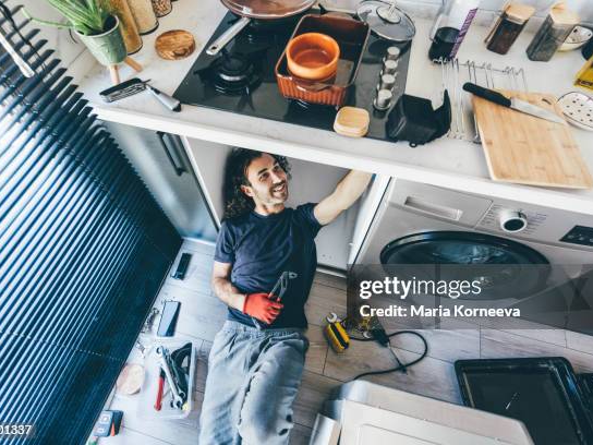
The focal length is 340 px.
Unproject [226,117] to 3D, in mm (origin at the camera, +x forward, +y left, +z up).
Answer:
(966, 203, 302)

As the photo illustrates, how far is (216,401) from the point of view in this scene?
1.19 m

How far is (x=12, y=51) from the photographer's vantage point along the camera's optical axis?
84 cm

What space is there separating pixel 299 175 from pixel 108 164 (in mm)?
758

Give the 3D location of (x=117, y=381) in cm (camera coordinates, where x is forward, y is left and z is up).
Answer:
(153, 83, -73)

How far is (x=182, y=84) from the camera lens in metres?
1.03

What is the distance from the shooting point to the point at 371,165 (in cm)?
88

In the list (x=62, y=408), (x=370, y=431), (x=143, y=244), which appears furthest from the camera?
(x=143, y=244)

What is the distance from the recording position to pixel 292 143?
91 cm

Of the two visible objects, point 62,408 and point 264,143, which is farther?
point 62,408

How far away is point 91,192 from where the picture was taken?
48.9 inches

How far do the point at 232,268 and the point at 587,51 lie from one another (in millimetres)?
1412

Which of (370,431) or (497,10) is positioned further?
(497,10)

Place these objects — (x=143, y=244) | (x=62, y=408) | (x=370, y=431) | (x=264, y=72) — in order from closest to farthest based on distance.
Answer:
(x=370, y=431) < (x=264, y=72) < (x=62, y=408) < (x=143, y=244)

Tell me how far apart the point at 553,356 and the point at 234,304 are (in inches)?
57.4

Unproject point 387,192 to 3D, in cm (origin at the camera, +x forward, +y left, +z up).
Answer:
(104, -27, 9)

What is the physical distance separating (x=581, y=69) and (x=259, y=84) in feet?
3.09

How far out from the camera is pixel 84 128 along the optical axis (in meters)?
1.10

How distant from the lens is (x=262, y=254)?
134 cm

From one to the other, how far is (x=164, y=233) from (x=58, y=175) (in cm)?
69

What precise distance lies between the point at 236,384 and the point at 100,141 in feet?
3.38

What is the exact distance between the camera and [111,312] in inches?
58.4

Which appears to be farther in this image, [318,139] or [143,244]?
[143,244]
